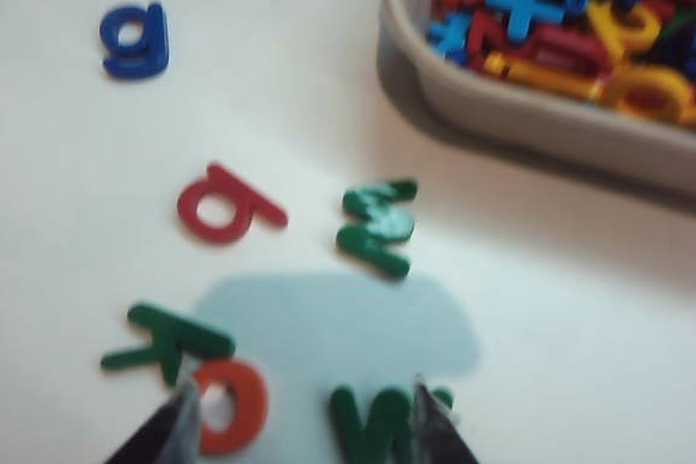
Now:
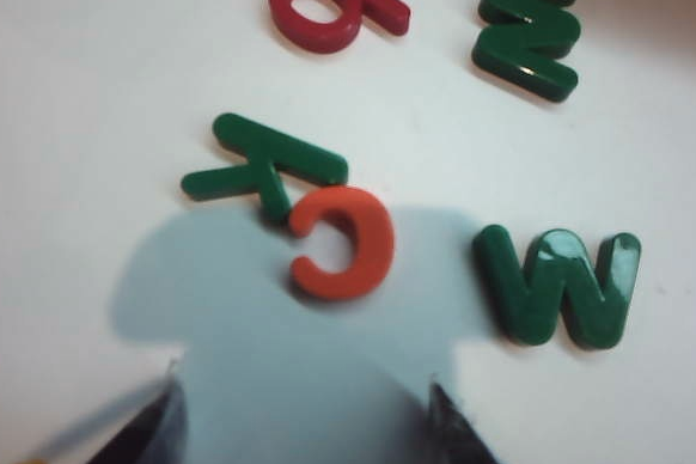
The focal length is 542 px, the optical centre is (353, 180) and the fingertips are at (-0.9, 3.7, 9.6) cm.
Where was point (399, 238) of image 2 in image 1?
[273, 398]
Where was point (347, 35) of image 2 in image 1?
[238, 233]
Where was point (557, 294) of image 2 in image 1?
[389, 442]
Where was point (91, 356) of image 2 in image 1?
out of view
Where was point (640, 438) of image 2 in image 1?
out of view
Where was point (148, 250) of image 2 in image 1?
[73, 415]
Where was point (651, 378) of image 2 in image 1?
out of view
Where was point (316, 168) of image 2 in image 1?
[208, 345]
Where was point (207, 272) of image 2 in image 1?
[119, 432]
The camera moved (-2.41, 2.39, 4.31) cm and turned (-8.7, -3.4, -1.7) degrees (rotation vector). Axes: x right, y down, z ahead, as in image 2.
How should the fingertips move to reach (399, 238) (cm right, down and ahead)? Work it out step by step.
In image 1: (273, 398)
Lens distortion: small
Without the rotation = (273, 398) rotated by (8.7, 3.4, 1.7) degrees = (304, 304)
Shift in x = 304 - 399 = -95 px
Pixels from centre = 304 - 353 = -49 px
Depth = (focal length · move right - pixels from centre · move ahead) / shift = (542 · (-2.41) - (-49) · 4.31) / (-95) = (-1306.22 - (-211.19)) / (-95) = -1095.03 / (-95) = 11.5 cm
Right of the camera = (x - centre x) · depth / focal length = (399 - 353) · 11.5 / 542 = 1.0 cm
Down from the camera = (y - centre y) · depth / focal length = (238 - 180) · 11.5 / 542 = 1.2 cm
Offset = (right, down, depth) - fingertips = (1.0, 1.2, 11.5) - (-0.9, 3.7, 9.6) = (1.9, -2.5, 1.9) cm
Would the fingertips close on that exact spot? no
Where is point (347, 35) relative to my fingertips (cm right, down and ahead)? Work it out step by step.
In image 1: (238, 233)
Lens distortion: small
Without the rotation = (238, 233) rotated by (8.7, 3.4, 1.7) degrees = (271, 147)
Shift in y = 147 - 35 = 112 px
Pixels from centre = 147 - 180 = -33 px
Depth = (focal length · move down - pixels from centre · move ahead) / shift = (542 · 2.39 - (-33) · 4.31) / 112 = (1295.38 - (-142.23)) / 112 = 1437.61 / 112 = 12.8 cm
Right of the camera = (x - centre x) · depth / focal length = (347 - 353) · 12.8 / 542 = -0.1 cm
Down from the camera = (y - centre y) · depth / focal length = (35 - 180) · 12.8 / 542 = -3.4 cm
Offset = (right, down, depth) - fingertips = (-0.1, -3.4, 12.8) - (-0.9, 3.7, 9.6) = (0.8, -7.1, 3.2) cm
Would the fingertips close on that exact spot? no
